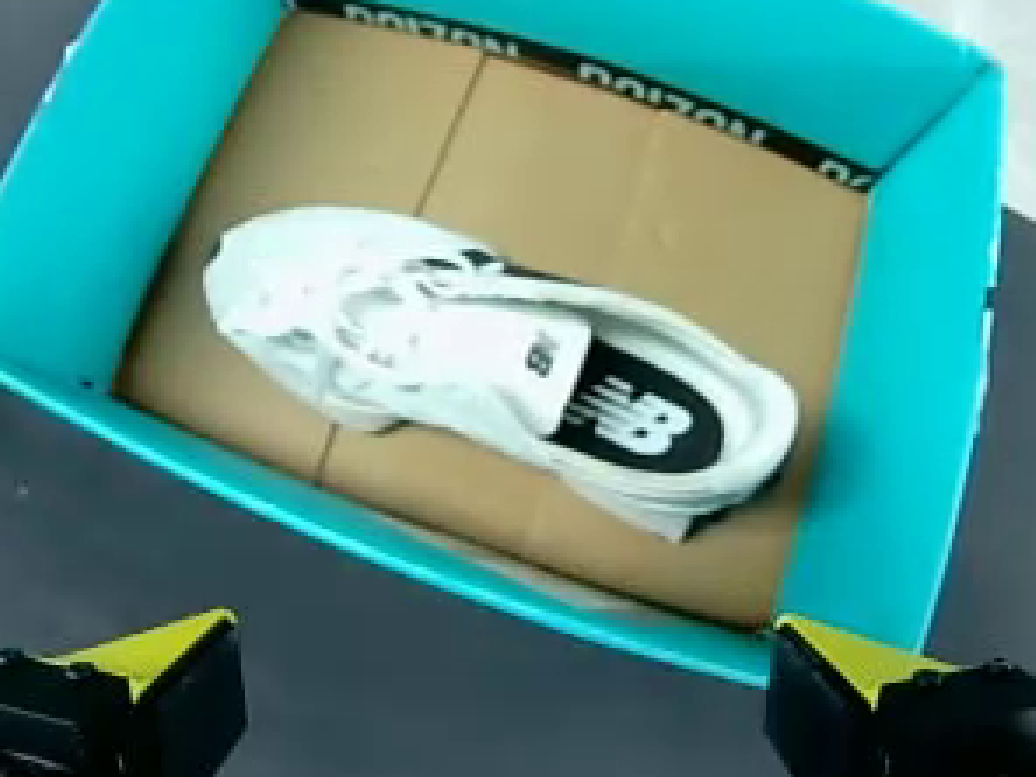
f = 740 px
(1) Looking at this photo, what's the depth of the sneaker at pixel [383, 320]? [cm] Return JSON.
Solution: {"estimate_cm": 31.2}
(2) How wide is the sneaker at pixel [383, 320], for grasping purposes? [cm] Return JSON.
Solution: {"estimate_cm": 7.2}
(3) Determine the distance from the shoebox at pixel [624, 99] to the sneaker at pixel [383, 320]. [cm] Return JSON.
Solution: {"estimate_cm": 21.5}
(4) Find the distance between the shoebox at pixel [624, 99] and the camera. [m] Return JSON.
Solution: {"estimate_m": 0.420}
